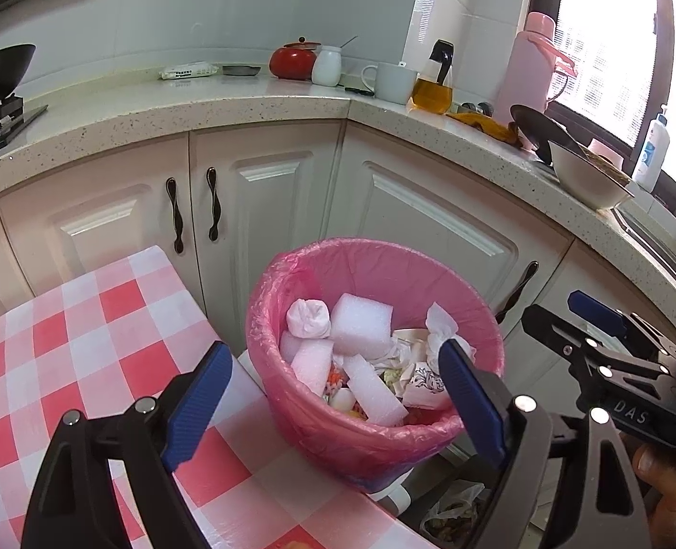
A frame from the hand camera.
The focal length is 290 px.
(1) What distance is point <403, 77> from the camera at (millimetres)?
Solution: Around 514mm
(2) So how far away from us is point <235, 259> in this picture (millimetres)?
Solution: Around 532mm
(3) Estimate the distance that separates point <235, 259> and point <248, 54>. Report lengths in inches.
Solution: Around 29.3in
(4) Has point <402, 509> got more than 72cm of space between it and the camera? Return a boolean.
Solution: False
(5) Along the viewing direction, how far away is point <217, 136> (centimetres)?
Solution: Around 35.9cm
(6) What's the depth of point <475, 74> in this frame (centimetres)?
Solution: Around 71.6cm
